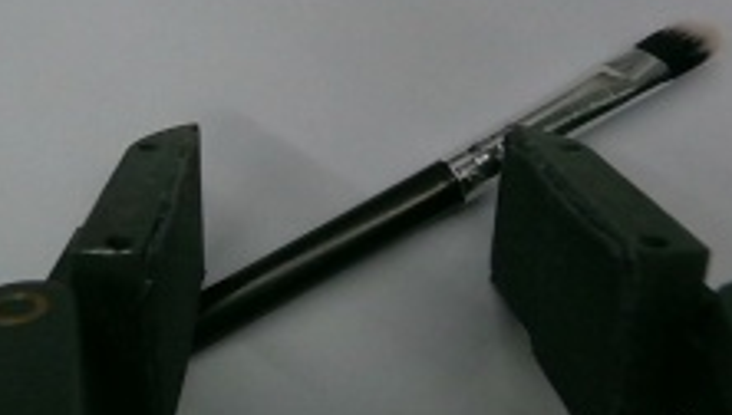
(1) Based on this photo, what's the distance between pixel (x=367, y=83) and pixel (x=173, y=103) (millimeters)? Digits only.
Solution: 33
(2) Which is further into the scene, pixel (x=367, y=83) or pixel (x=183, y=228)?
Solution: pixel (x=367, y=83)
(3) How far off is pixel (x=690, y=176) from whoever took this picture (millimeters)? Digits only.
Solution: 121
(4) Guess how far pixel (x=288, y=64) is from the lens. (in millimeters) Digits only.
Solution: 121
(5) So how far away from us is pixel (x=713, y=278) in this picture (millimeters)? Digits only.
Solution: 116
(6) Is the camera more than 50 millimetres away from pixel (x=173, y=103)?
Solution: yes
(7) Looking at this photo, what's the depth of pixel (x=196, y=327) (millimeters)? Digits only.
Solution: 105
